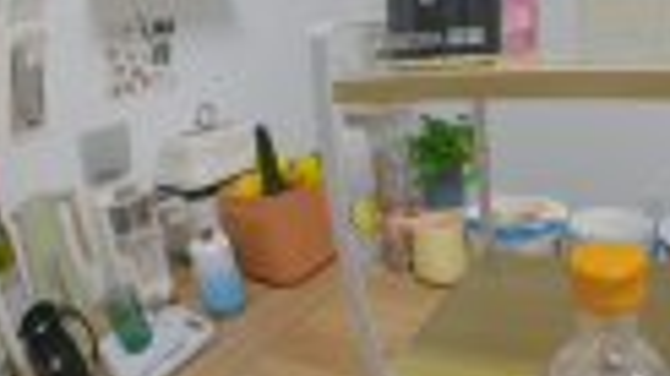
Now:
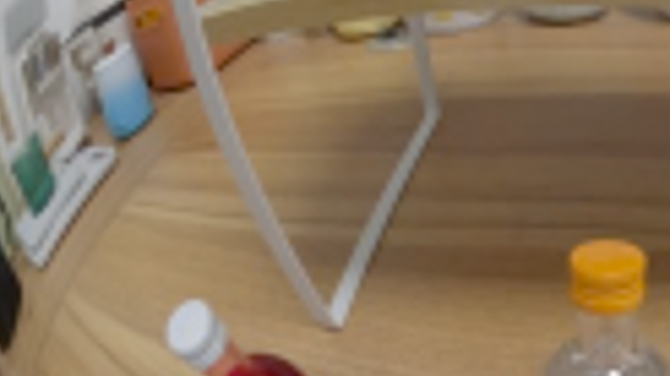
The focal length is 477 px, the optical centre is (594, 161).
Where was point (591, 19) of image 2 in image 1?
hidden
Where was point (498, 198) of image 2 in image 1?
out of view
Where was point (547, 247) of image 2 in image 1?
out of view
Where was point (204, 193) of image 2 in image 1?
out of view
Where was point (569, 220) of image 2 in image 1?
out of view
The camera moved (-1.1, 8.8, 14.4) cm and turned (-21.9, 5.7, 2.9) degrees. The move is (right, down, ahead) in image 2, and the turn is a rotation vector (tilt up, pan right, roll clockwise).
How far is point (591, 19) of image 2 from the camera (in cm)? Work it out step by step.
Same point in image 1: hidden, so can't triangulate
Depth ≈ 53.2 cm
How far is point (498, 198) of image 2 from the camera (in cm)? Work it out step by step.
Same point in image 1: out of view, so can't triangulate
Depth ≈ 28.1 cm
